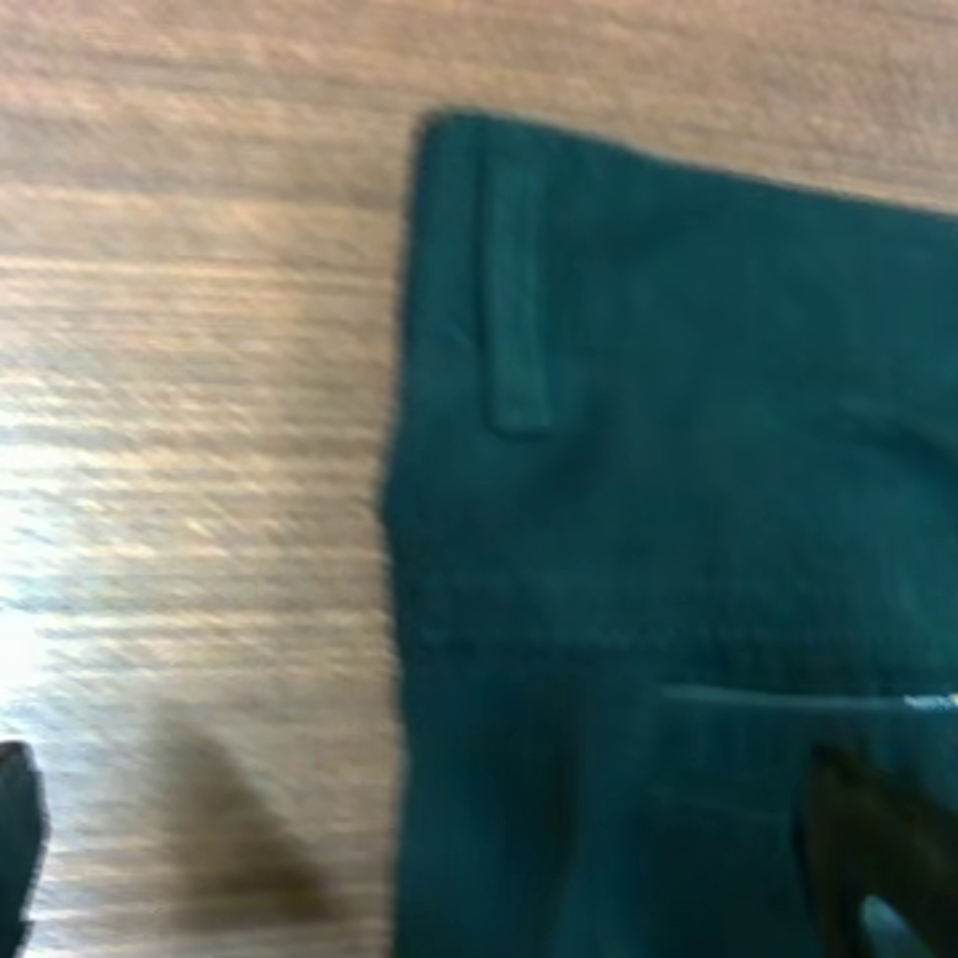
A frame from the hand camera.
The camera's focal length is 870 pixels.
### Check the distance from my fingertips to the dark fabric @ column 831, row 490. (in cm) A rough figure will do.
11

